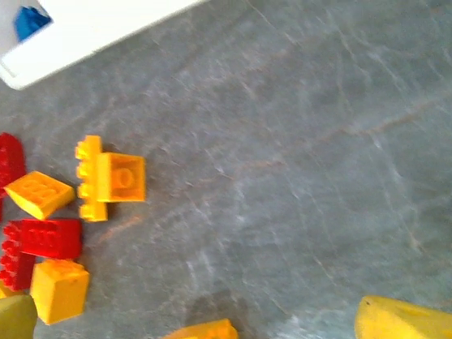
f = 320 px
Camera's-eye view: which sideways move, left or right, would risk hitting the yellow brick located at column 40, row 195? Left
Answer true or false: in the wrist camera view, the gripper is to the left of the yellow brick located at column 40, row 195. False
